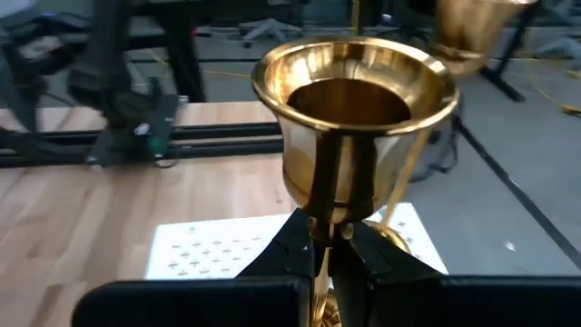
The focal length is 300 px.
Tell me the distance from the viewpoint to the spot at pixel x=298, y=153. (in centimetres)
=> 7.3 centimetres
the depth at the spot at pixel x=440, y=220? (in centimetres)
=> 161.8 centimetres
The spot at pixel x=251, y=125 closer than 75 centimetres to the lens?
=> yes
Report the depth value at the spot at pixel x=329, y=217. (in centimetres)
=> 8.0 centimetres
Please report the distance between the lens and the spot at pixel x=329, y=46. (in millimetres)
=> 88 millimetres
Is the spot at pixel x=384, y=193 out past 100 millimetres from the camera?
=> no
